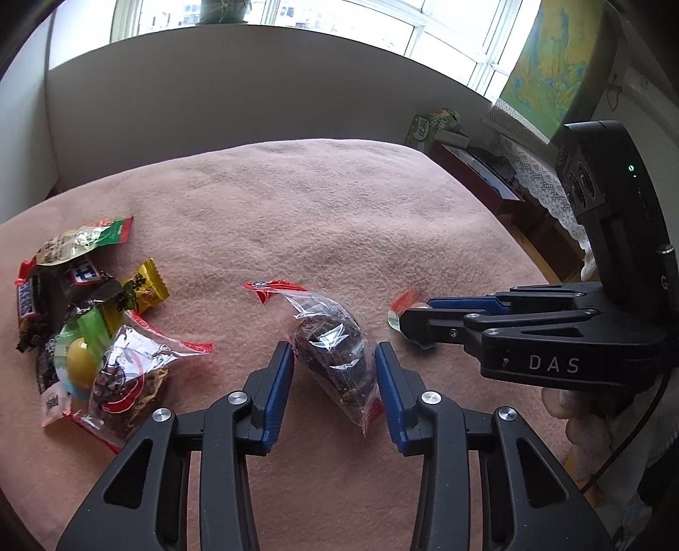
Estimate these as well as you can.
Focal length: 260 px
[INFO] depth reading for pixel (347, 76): 54.7 centimetres.
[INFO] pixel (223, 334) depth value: 13.1 centimetres.
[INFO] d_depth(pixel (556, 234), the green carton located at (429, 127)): 19.3 centimetres.
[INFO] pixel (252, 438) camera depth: 6.4 centimetres.
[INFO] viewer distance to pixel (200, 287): 14.3 centimetres.
